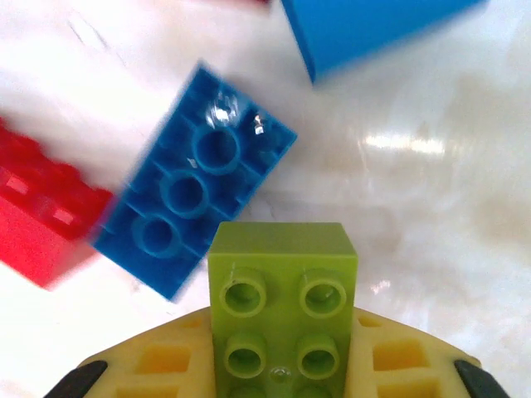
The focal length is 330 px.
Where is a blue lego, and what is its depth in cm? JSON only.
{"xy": [220, 144], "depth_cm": 9.7}
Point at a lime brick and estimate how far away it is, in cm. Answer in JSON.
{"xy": [283, 277], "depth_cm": 6.2}
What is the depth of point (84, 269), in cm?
12.9
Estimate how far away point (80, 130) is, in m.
0.116
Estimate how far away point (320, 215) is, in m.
0.114
